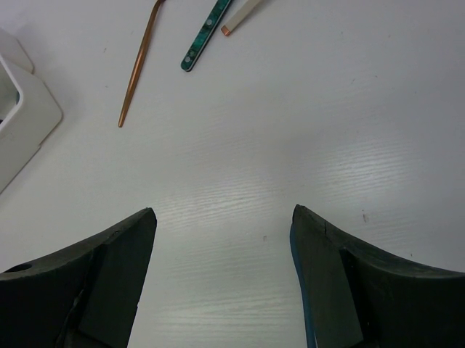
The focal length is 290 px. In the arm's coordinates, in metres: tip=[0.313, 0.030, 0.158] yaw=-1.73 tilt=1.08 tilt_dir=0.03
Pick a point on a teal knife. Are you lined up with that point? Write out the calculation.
Teal knife: at (202, 39)
Spot straight below the gripper: (277, 219)
Offset right in the picture ≈ -0.071 m
Offset up in the picture ≈ 0.196 m
Picture right, in the arm's axes = (cos(yaw), sin(yaw)) = (cos(-1.73), sin(-1.73)) = (-0.159, -0.987)
Picture up, in the arm's axes = (-sin(yaw), cos(yaw)) = (0.987, -0.159)
Move = offset right * picture right + offset up * picture up = -0.071 * (-0.159, -0.987) + 0.196 * (0.987, -0.159) = (0.205, 0.039) m
Target = tip + move = (0.313, 0.030) + (0.205, 0.039) = (0.518, 0.069) m
Length of the move = sqrt(0.205^2 + 0.039^2) = 0.209 m
Lined up (within 0.02 m)? 0.209 >= 0.02, so no
